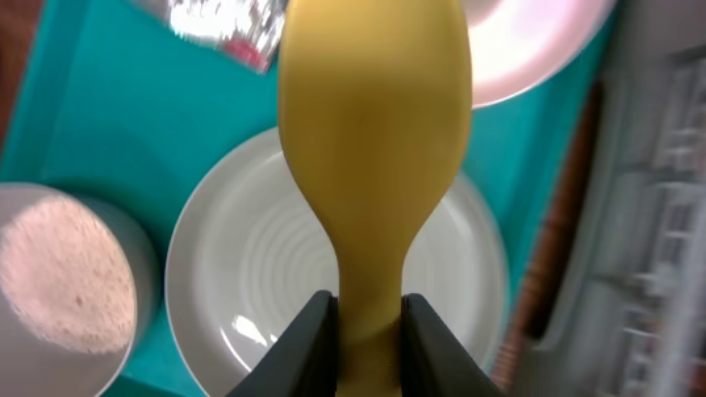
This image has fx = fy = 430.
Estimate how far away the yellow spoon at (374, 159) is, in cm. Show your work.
Actual size ≈ 3.8 cm
Edge pixels: (287, 159), (462, 159)
Size in the image = 462 - 287 = 175 px
Depth = focal length * actual size / size in the image = 430 * 3.8 / 175 = 9.3 cm
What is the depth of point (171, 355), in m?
0.261
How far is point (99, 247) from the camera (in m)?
0.244
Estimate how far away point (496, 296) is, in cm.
23.9
